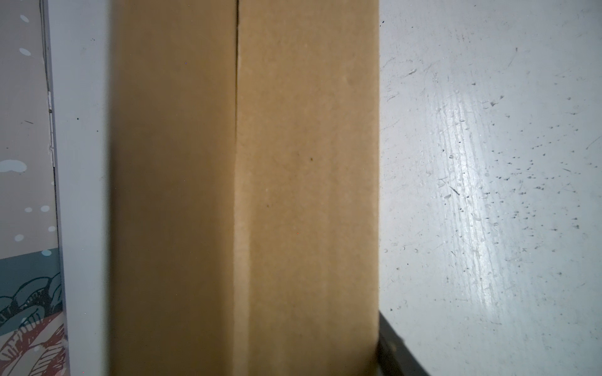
Of the point at (93, 118) and the point at (535, 346), the one farther from the camera is the point at (93, 118).
The point at (463, 203) is more remote from the camera than the point at (338, 101) by 14.0 cm.
Measured from the camera, the point at (535, 198) is 19.8 cm away.
Measured from the camera, the point at (447, 184) is 21.2 cm away.
In the real scene, the point at (343, 321) and the point at (463, 203) are separated by 20.6 cm, point to point.
From the lens, the point at (343, 321) is about 6.6 cm away.
The distance from the point at (447, 184) to the point at (93, 118) is 44.7 cm.
